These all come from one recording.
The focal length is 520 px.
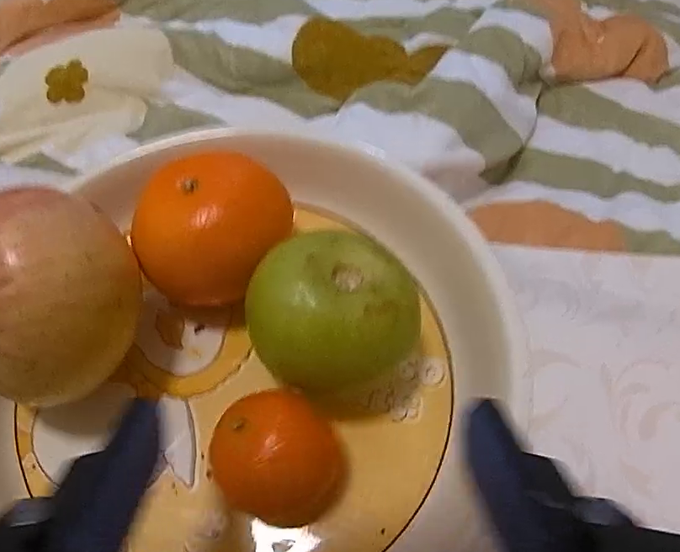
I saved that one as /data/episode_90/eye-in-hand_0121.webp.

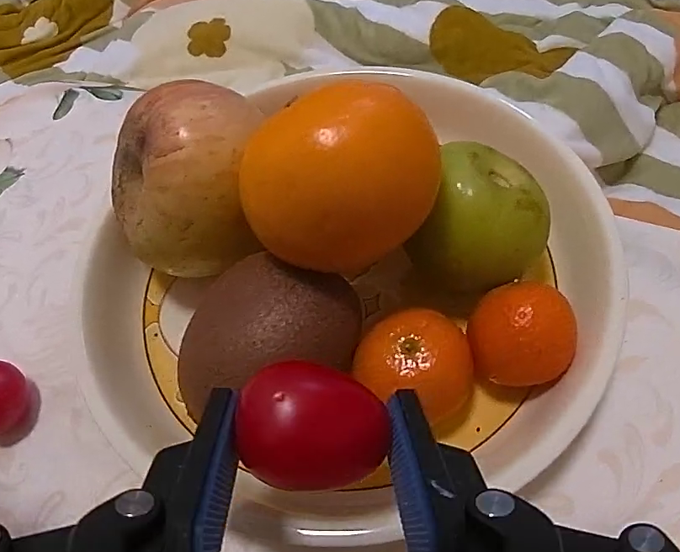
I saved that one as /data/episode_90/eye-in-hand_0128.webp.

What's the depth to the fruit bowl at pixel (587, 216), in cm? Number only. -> 17.2
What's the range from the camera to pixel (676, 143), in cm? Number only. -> 49.0
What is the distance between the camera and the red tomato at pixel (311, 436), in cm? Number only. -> 10.0
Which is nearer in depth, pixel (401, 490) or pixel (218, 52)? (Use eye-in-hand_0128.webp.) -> pixel (401, 490)
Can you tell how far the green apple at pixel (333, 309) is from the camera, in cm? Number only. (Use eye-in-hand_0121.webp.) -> 13.7
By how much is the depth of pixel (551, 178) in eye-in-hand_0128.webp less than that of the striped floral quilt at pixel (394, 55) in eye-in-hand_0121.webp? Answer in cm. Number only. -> 35.1
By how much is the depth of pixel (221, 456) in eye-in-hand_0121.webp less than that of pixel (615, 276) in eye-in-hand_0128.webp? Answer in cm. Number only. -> 2.0
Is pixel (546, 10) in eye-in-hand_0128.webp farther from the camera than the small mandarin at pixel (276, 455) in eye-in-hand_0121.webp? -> yes
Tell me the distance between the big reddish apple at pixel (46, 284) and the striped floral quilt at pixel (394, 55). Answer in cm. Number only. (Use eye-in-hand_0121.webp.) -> 50.5
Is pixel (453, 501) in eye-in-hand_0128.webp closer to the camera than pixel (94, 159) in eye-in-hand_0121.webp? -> yes
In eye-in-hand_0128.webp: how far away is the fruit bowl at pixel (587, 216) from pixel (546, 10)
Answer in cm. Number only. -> 62.7
